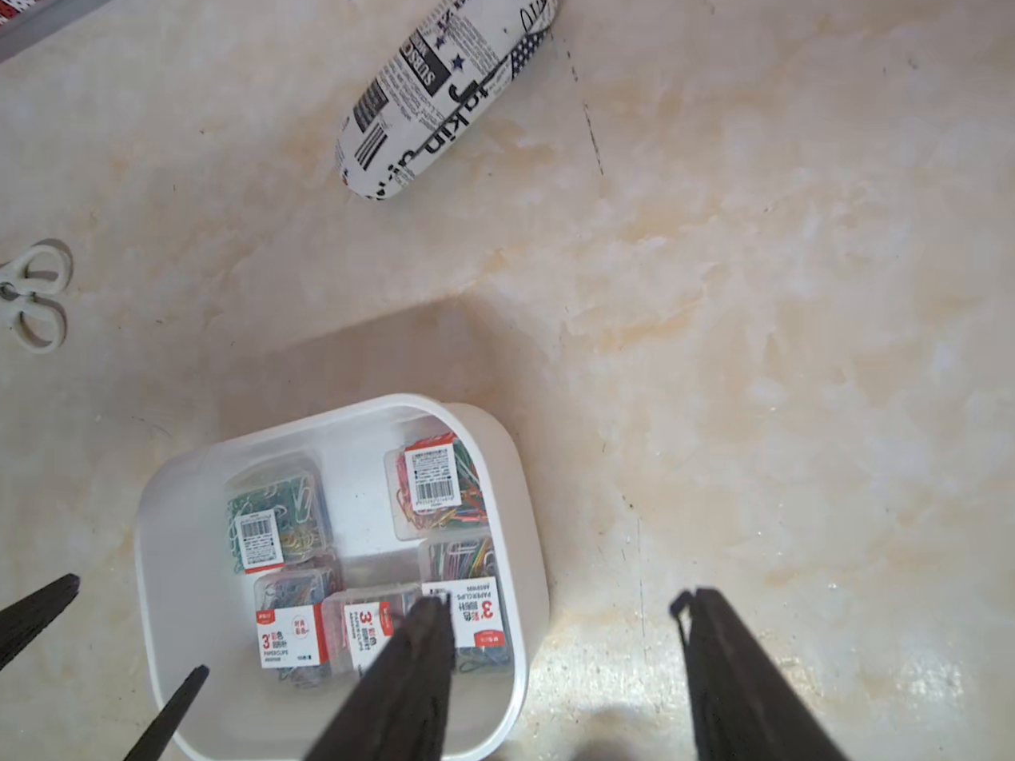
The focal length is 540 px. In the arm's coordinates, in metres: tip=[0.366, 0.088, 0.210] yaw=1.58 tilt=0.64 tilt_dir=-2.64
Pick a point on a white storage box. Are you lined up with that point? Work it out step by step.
White storage box: pixel (255, 724)
Spot straight below the gripper: (691, 472)
Offset right in the image ≈ -0.257 m
Offset up in the image ≈ -0.150 m
Image right, in the arm's axes = (cos(yaw), sin(yaw)) = (cos(1.58), sin(1.58)) = (-0.009, 1.000)
Image up, in the arm's axes = (-sin(yaw), cos(yaw)) = (-1.000, -0.009)
Move = offset right × image right + offset up × image up = -0.257 × (-0.009, 1.000) + (-0.150) × (-1.000, -0.009) = (0.152, -0.256) m
New position = tip + move = (0.366, 0.088) + (0.152, -0.256) = (0.518, -0.168) m
Length of the move = √(0.152² + (-0.256)²) = 0.298 m
Lined up (within 0.02 m)? 0.298 ≥ 0.02, so no
